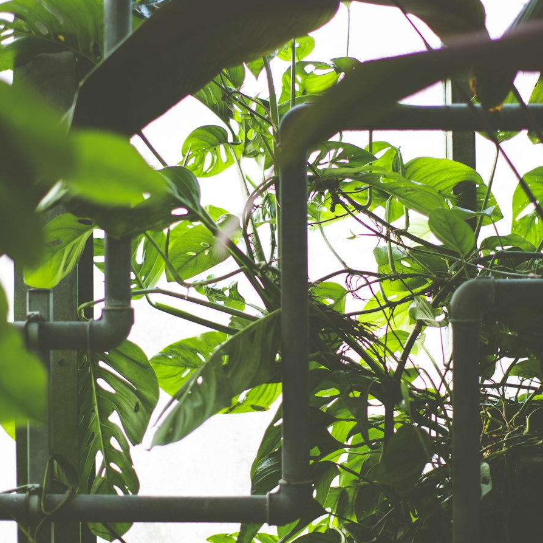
**Question:** Give an estimate of the overall length of the vertical metal pipe at <295, 316>.
A: 1.17 metres B: 0.56 metres C: 2.46 metres D: 5.14 metres
**Answer:** B

**Question:** Tell me how long the leaf with holes at <101, 425> is, end to end.
A: 0.35 metres B: 0.23 metres
**Answer:** A

**Question:** depth of the leaf with holes at <101, 425>
A: 2.52 metres B: 1.58 metres
**Answer:** B

**Question:** To grasp the pipe joint at <291, 503>, what opening width is needed?
A: 0.06 metres B: 0.09 metres C: 0.21 metres D: 0.14 metres
**Answer:** A

